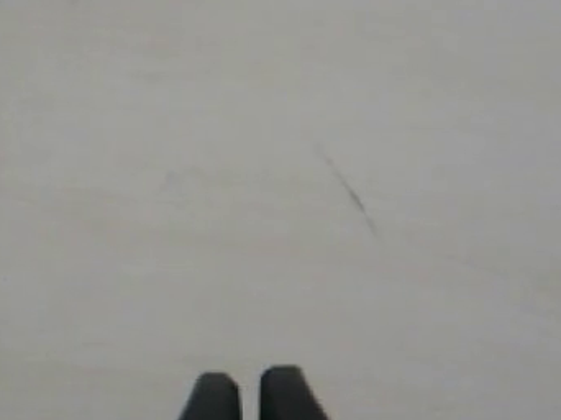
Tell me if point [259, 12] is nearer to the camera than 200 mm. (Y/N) N
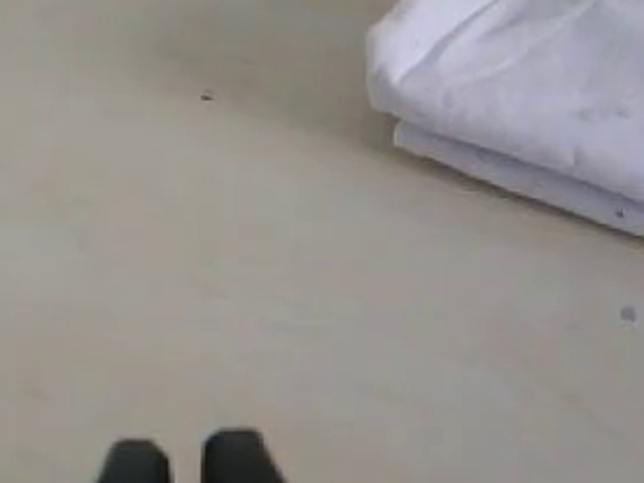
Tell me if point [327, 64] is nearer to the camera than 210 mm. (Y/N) N
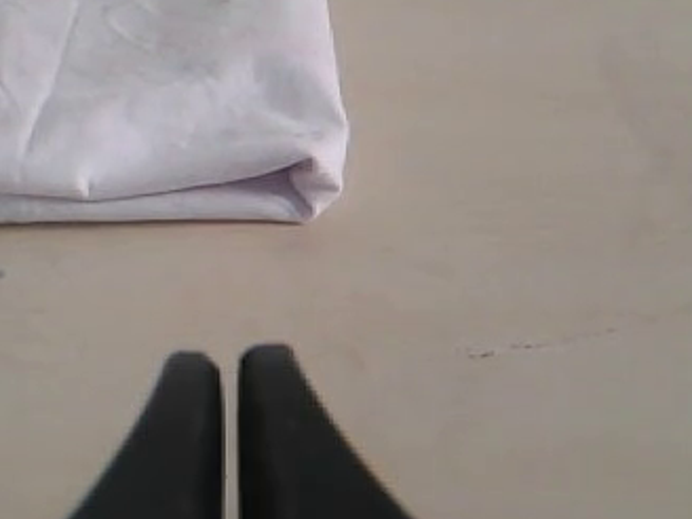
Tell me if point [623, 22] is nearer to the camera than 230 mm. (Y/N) N
